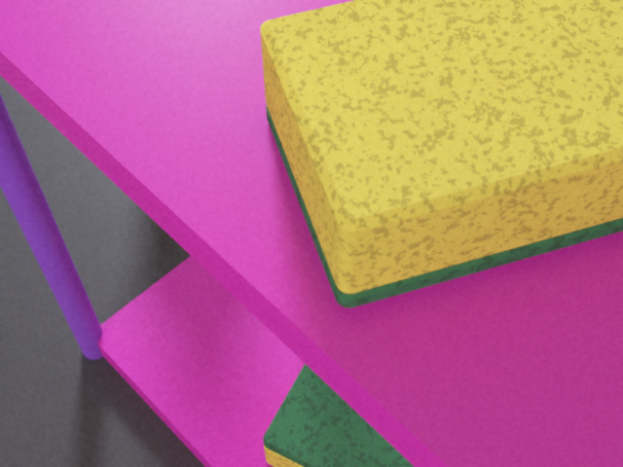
Work out how far point (155, 347) is from the camera's viewpoint. Answer: 476 mm
how far is it point (287, 242) to point (445, 141) Answer: 51 mm
camera to point (135, 352) distance pls Answer: 474 mm
